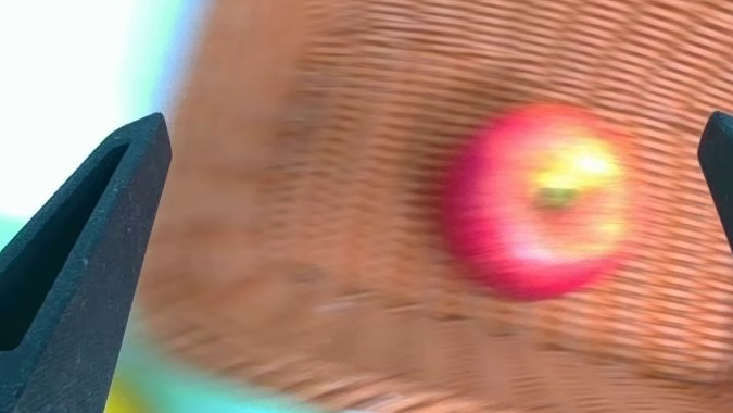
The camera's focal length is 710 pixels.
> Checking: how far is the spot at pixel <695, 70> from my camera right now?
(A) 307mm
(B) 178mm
A
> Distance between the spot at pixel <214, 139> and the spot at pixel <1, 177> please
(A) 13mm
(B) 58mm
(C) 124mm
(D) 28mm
C
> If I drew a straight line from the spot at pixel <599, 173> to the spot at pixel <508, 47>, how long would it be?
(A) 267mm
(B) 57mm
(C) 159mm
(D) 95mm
D
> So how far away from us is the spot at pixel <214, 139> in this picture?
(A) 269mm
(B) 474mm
A
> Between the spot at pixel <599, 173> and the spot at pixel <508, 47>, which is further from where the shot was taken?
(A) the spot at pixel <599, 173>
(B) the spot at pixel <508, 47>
B
